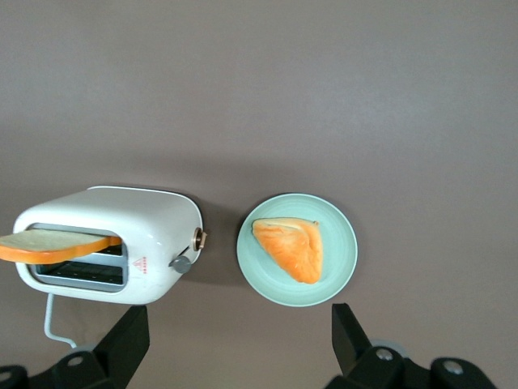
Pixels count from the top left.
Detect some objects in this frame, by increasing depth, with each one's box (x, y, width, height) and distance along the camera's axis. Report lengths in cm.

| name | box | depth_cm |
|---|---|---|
| bread slice | [0, 229, 121, 35] | 34.5 |
| white toaster | [14, 186, 192, 119] | 40.8 |
| bread slice | [253, 217, 70, 67] | 49.3 |
| mint green plate | [237, 194, 121, 113] | 54.9 |

